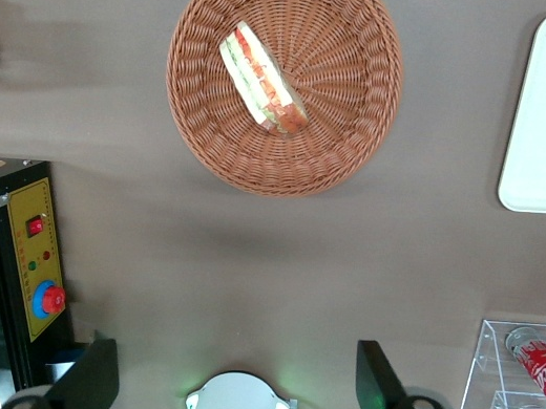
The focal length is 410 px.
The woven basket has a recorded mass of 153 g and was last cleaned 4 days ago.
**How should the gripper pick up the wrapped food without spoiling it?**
Grip it gently around the middle so that the soft filling isn't squashed and the wrapper doesn't tear.

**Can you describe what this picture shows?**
A view down onto a grey surface shows a wrapped sandwich in a round woven basket, a yellow control panel with a red button on the left, part of a white tray on the right, a can in a clear container, and dark gripper fingers at the bottom edge.

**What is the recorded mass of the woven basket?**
The woven basket's recorded mass is 153 g.

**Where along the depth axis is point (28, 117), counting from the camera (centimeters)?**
about 60.4 cm

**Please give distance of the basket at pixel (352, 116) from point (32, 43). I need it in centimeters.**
about 45.8 cm

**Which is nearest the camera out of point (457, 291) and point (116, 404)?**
point (457, 291)

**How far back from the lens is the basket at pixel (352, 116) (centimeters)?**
about 55.7 cm

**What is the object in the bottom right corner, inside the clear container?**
It's a red and silver drinks can.

